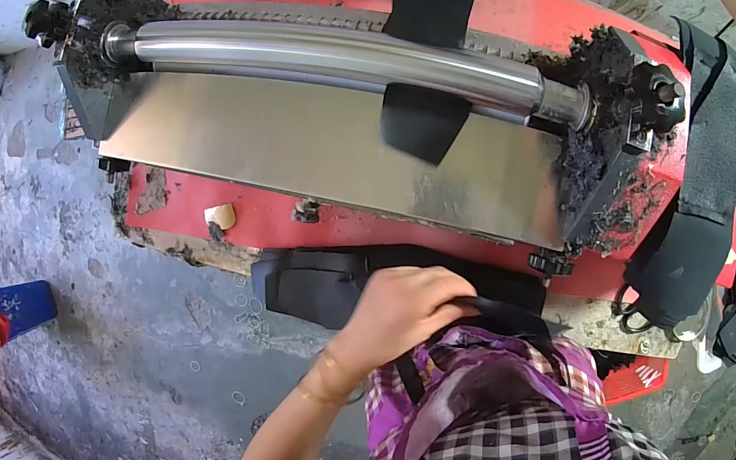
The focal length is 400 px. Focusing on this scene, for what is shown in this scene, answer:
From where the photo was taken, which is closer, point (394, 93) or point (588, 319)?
point (394, 93)

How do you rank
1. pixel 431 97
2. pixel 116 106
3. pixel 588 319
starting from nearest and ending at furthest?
pixel 431 97
pixel 116 106
pixel 588 319

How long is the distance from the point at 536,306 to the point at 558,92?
0.326 metres

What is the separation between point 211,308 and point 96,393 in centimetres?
89.5

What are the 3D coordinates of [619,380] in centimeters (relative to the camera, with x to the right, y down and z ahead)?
(87.7, 52.4, 110.5)

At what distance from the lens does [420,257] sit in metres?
0.508

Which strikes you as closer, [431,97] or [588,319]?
[431,97]

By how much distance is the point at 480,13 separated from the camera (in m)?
0.478

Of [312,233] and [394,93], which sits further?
[312,233]

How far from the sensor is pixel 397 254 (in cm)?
50.8

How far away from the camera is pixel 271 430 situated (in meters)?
0.334

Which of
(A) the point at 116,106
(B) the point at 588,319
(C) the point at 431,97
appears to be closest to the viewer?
(C) the point at 431,97

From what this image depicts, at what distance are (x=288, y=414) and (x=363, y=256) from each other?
0.758ft

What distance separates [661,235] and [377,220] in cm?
35.3

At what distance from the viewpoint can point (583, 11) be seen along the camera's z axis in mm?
456

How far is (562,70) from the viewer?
0.336m

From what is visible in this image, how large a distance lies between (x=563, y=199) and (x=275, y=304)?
1.314 ft

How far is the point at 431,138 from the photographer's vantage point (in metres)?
0.327

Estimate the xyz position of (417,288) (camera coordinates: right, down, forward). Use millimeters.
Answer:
(39, 46, 313)

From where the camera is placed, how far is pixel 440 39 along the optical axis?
1.076ft

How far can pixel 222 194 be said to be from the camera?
556mm

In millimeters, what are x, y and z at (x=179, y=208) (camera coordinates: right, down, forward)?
(-296, -35, 571)

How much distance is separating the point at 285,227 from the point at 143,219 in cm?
25.7
